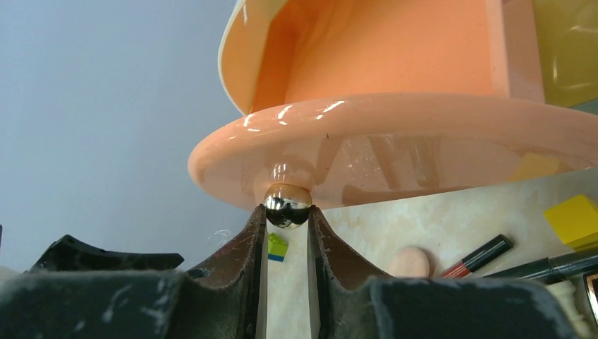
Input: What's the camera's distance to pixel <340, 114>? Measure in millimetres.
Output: 88
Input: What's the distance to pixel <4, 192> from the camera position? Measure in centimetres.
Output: 50.8
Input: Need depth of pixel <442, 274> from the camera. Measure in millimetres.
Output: 277
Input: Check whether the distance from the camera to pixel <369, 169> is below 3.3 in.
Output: Nope
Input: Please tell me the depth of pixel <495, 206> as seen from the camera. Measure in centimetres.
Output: 26.1
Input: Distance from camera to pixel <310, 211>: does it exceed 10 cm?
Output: Yep
